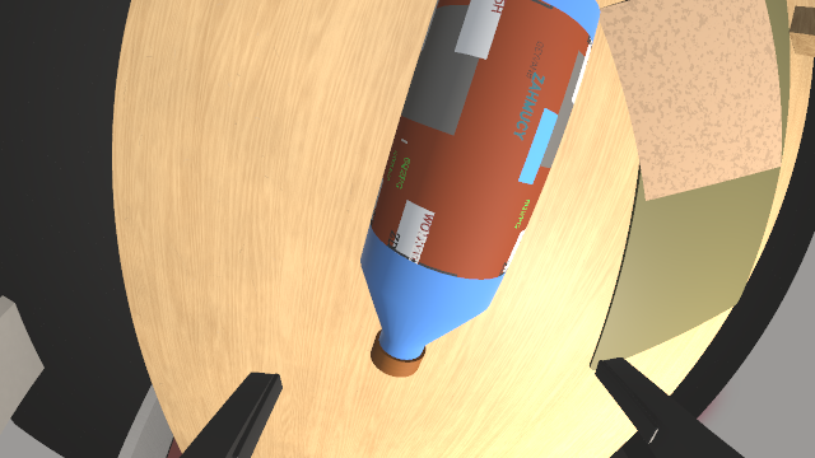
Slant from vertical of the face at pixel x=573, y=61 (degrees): 63
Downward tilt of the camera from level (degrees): 65
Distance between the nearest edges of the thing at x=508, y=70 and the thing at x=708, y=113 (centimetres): 4.3
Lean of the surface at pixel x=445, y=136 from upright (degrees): 52
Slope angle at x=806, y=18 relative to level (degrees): 90
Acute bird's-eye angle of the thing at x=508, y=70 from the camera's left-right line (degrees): 73
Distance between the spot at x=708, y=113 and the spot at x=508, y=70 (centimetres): 17.5
